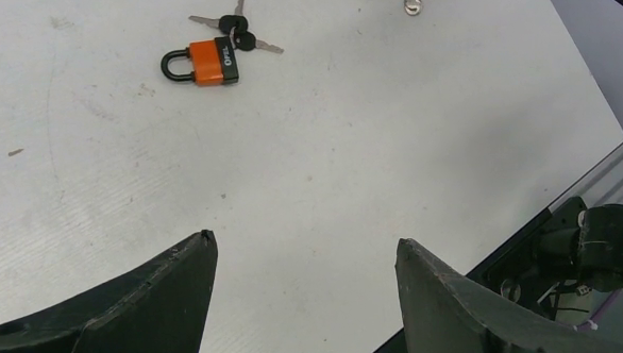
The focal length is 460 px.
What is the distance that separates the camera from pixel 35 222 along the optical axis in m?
0.401

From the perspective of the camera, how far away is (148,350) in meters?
0.095

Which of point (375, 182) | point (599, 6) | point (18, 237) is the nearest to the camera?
point (18, 237)

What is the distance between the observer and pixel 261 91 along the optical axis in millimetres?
496

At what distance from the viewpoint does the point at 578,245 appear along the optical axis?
0.497m

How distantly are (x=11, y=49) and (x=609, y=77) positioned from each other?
31.12 inches

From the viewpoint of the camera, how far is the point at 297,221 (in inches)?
19.00

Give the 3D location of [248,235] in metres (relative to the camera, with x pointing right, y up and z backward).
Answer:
(-0.063, -0.059, -0.462)

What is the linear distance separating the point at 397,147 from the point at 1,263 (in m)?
0.408

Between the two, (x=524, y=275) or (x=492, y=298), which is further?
(x=524, y=275)

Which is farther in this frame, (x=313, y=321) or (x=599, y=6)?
(x=599, y=6)

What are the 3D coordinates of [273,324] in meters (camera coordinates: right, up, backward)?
(-0.037, -0.148, -0.454)

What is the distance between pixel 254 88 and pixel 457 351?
0.441 metres

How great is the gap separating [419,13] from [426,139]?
167 millimetres

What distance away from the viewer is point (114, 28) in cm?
45.6

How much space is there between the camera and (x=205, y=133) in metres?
0.467

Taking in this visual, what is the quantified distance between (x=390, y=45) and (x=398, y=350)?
35.7 centimetres

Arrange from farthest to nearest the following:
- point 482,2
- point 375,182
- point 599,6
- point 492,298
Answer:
1. point 599,6
2. point 482,2
3. point 375,182
4. point 492,298

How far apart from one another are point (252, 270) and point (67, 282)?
0.165m

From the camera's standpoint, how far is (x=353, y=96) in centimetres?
53.4

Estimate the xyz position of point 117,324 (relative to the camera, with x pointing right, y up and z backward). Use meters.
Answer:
(-0.035, -0.026, -0.081)

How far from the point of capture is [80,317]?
3.18 inches
